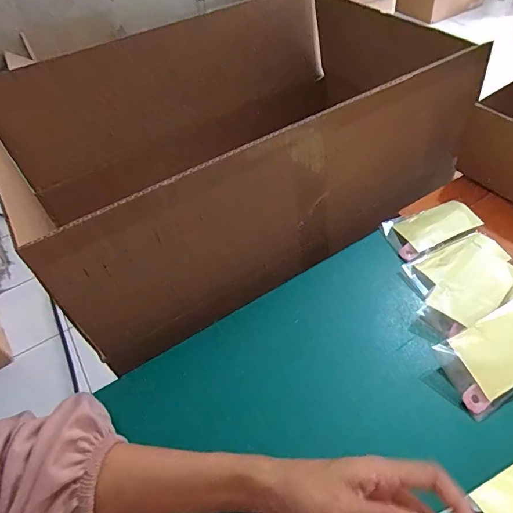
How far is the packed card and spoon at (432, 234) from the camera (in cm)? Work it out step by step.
Edges: (390, 244), (468, 207)
Real size across the view ≈ 10.8 cm
Size in the image = sqrt((468 - 390)^2 + (244 - 207)^2) = 86 px
Focal length ≈ 410 px
Distance = focal length * real size / size in the image = 410 * 10.8 / 86 = 51.5 cm
